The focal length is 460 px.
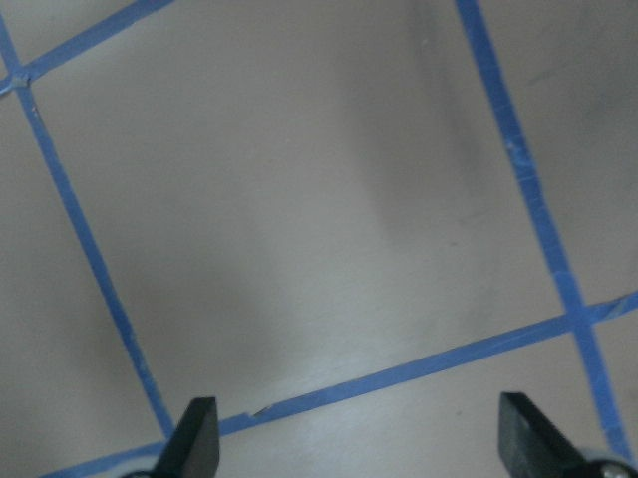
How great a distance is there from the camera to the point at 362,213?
249mm

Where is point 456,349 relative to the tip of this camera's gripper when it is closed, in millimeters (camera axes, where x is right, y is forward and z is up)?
(61, 92, -2)

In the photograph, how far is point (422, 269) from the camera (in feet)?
0.81

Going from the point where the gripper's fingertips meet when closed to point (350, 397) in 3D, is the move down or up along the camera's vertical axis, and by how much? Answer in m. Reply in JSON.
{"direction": "down", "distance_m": 0.034}

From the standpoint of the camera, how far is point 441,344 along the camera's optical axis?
0.25 m

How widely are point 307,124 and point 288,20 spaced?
54mm

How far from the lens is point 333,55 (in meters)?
0.24

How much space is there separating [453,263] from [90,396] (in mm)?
243

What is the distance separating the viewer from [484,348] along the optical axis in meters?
0.25

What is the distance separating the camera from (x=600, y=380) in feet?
0.79

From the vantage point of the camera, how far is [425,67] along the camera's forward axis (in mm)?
232

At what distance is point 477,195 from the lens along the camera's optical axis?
23.7 centimetres

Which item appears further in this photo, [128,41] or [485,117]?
[128,41]

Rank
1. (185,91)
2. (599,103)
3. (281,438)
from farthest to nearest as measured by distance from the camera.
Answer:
(281,438) > (185,91) > (599,103)

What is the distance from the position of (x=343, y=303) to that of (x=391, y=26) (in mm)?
147

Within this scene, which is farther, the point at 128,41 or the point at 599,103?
the point at 128,41

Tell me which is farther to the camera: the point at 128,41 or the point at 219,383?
the point at 219,383

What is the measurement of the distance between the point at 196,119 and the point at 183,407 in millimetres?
175

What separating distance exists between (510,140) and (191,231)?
7.04 inches

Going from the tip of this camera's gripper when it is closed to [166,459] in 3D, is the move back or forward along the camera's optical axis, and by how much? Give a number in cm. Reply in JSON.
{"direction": "back", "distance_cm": 4.9}

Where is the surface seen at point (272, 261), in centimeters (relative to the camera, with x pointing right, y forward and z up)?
(-2.7, 26.2, -1.3)

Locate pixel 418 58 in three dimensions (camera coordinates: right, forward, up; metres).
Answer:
(0.048, 0.231, 0.090)

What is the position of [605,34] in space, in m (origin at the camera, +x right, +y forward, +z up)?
(0.133, 0.215, 0.096)

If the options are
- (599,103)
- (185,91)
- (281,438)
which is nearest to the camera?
(599,103)

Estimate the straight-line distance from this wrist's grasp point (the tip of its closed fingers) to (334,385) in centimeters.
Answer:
11.1

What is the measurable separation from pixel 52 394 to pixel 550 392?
30.6 centimetres

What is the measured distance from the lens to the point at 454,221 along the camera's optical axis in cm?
24.1
